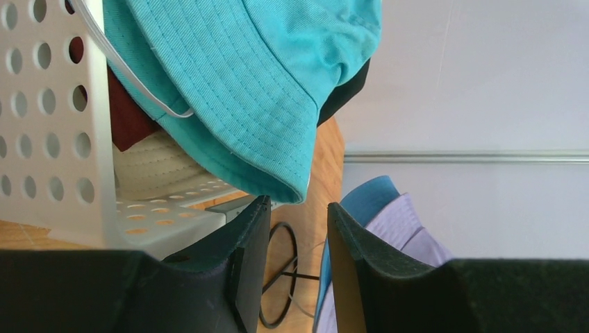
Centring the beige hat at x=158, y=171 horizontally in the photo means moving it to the right.
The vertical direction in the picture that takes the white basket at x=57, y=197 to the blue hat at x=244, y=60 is up.
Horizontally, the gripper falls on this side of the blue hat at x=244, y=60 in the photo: right
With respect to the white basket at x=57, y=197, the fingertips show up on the right side of the frame.
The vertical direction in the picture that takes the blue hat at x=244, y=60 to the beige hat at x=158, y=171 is down.
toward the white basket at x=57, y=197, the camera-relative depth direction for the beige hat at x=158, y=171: closer
